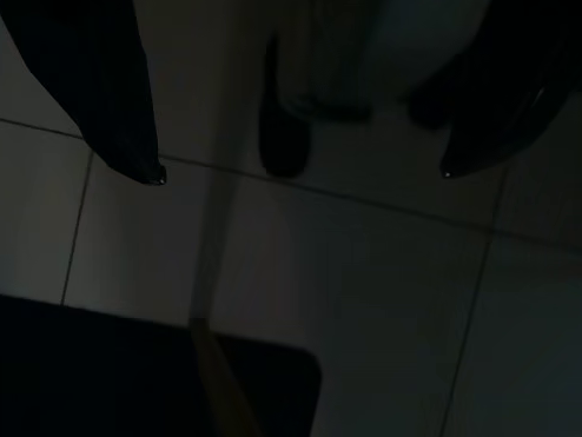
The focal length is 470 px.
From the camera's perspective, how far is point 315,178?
649 mm

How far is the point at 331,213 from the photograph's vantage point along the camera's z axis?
65.5 centimetres

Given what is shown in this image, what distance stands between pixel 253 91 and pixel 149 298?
318mm

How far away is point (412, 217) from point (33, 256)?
52.9cm

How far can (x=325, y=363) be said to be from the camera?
0.678 meters

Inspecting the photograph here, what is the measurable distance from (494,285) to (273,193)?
0.356m

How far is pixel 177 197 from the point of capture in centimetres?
62.8

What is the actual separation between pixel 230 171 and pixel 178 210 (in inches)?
3.47

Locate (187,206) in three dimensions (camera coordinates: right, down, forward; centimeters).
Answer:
(-14.1, -1.6, 63.1)

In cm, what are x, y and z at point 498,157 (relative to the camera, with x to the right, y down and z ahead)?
(4.2, -1.2, 9.7)

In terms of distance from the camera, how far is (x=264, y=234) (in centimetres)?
64.6

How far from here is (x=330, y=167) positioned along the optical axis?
2.133 feet

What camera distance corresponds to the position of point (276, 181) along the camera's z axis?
64.3 cm

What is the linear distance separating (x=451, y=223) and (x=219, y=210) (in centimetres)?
33.3

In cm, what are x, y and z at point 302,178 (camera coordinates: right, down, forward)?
(1.5, -5.5, 64.7)

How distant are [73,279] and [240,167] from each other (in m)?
0.277

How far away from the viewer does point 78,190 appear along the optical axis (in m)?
0.611

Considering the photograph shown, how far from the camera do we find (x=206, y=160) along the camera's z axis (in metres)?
0.632
